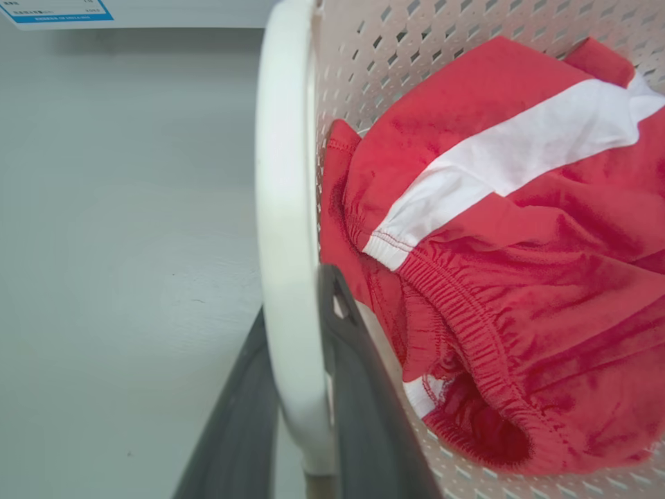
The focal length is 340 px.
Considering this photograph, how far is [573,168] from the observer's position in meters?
0.177

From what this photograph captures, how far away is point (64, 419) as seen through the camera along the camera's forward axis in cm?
20.9

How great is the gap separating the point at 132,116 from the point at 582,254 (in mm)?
292

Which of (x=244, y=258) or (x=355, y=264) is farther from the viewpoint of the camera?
(x=244, y=258)

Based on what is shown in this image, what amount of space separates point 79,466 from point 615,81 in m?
0.407

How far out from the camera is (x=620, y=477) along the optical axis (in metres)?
0.145

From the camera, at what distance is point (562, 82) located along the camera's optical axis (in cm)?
16.5

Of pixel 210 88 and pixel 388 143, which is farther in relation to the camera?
pixel 210 88

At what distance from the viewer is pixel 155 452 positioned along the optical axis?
0.216 m

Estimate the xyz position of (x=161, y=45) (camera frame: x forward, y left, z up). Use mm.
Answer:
(247, 128, 155)

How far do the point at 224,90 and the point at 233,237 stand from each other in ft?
0.363

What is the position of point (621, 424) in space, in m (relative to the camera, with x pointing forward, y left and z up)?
(0.145, -0.124, -0.075)

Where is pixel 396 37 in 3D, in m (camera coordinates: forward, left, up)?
(0.161, -0.030, 0.098)

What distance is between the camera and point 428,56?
177 mm

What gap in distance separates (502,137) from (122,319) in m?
0.258

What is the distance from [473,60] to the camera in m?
0.167

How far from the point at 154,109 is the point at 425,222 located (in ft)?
0.694

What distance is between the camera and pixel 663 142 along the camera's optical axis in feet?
0.574

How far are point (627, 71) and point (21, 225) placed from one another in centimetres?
39.0

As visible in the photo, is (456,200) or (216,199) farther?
(216,199)

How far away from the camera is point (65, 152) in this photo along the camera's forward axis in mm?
229
